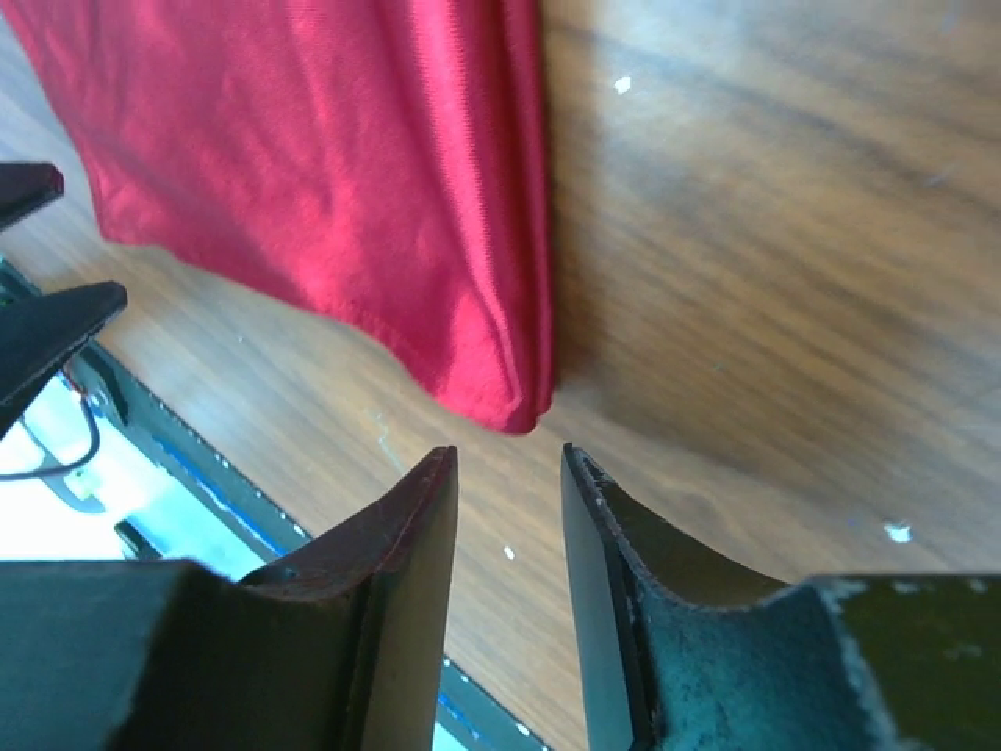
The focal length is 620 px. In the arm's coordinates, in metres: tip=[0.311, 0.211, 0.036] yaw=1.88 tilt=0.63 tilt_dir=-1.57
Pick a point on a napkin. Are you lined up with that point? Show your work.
Napkin: at (344, 172)
Going straight down, the gripper lands at: (535, 430)
Error right in the image ≈ -0.067 m
Error up in the image ≈ 0.049 m
Image right, in the arm's axes = (cos(yaw), sin(yaw)) = (cos(1.88), sin(1.88)) = (-0.304, 0.953)
Image up, in the arm's axes = (-sin(yaw), cos(yaw)) = (-0.953, -0.304)
Move = error right × image right + error up × image up = -0.067 × (-0.304, 0.953) + 0.049 × (-0.953, -0.304) = (-0.026, -0.079) m
Goal = tip + move = (0.311, 0.211) + (-0.026, -0.079) = (0.285, 0.132) m
Length of the move = √((-0.026)² + (-0.079)²) = 0.083 m
Lined up (within 0.02 m)? 0.083 ≥ 0.02, so no
